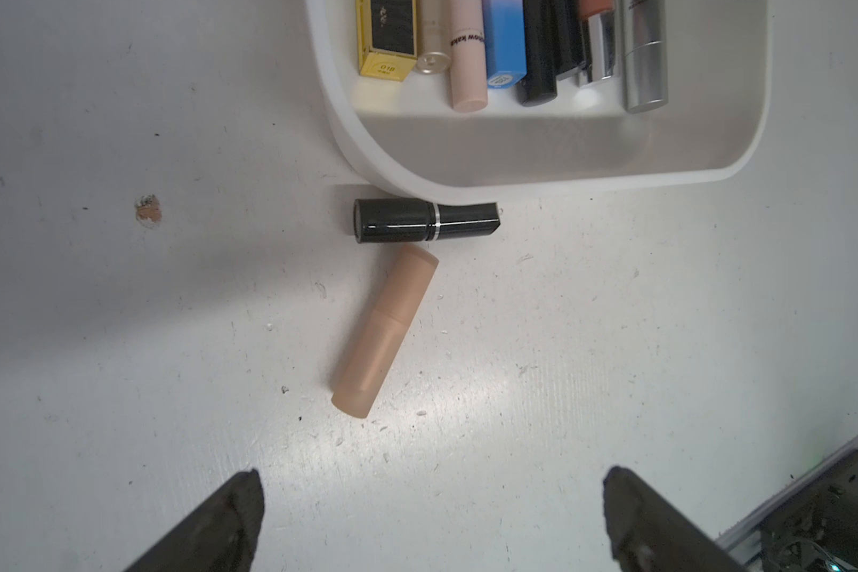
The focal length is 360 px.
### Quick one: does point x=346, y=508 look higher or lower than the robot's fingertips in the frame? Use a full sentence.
Point x=346, y=508 is lower in the frame.

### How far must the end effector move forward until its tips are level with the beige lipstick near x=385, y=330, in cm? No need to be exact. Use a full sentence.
The gripper's remaining advance to be level with the beige lipstick near x=385, y=330 is 9 cm.

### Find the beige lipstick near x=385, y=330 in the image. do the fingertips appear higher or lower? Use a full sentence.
In the image, the fingertips appear lower than the beige lipstick near x=385, y=330.

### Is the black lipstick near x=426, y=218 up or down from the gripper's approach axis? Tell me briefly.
Move the gripper up.

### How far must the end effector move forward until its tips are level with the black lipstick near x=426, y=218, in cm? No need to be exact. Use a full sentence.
The gripper's remaining advance to be level with the black lipstick near x=426, y=218 is 11 cm.

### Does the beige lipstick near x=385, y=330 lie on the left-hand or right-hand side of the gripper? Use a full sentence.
Compared with the jaws, the beige lipstick near x=385, y=330 is off to the left.

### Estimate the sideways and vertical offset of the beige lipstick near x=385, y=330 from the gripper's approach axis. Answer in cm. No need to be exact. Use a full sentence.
It's 2 cm to the left and 2 cm down in the gripper's frame.

